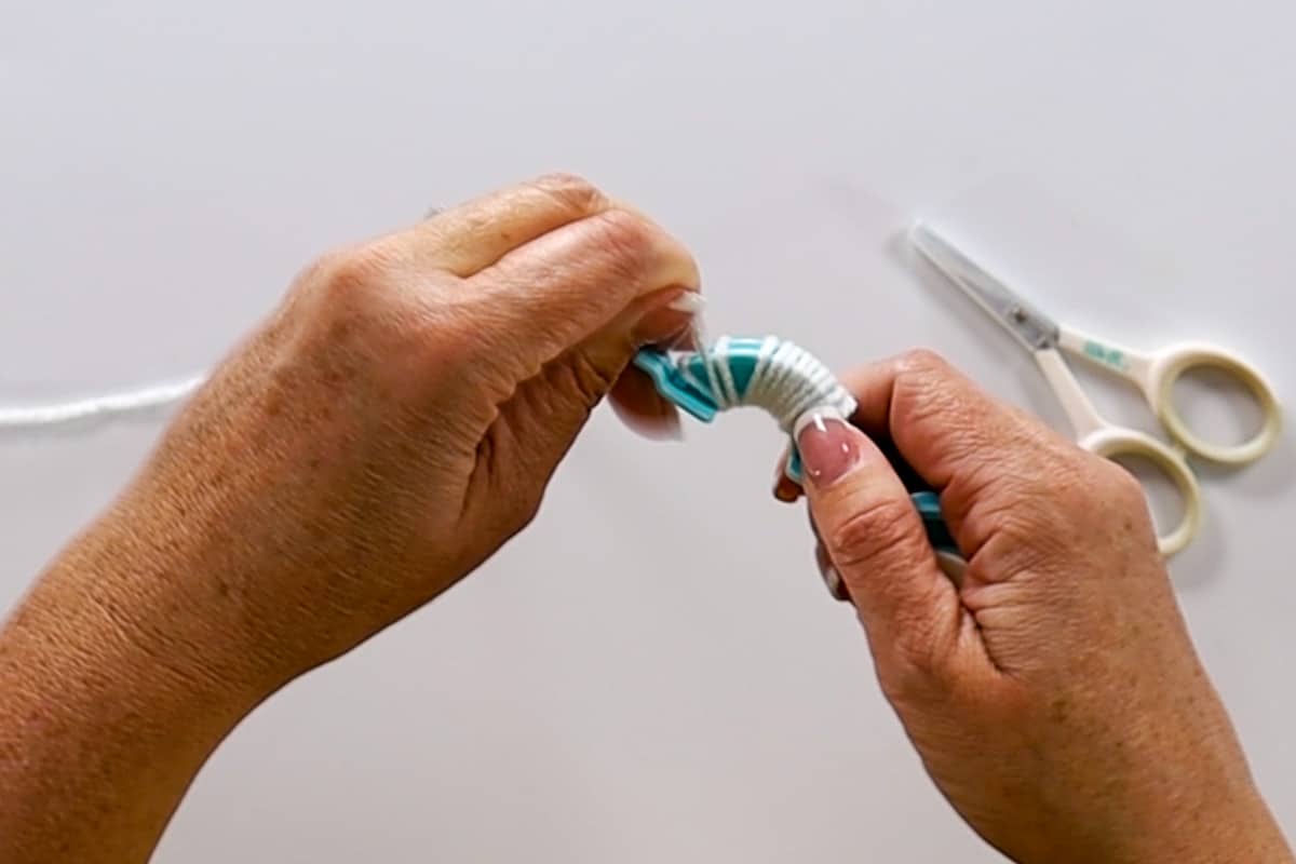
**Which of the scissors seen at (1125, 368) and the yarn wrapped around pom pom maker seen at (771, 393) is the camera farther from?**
The scissors.

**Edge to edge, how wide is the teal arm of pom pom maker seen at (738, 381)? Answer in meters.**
0.022 m.

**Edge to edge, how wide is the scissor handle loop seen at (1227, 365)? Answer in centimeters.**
3.0 cm.

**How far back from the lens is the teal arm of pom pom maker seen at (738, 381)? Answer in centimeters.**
51.1 cm.

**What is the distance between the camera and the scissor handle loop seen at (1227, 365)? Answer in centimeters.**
64.1 cm.

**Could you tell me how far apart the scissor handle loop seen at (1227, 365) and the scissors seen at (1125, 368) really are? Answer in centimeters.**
3.0 cm.

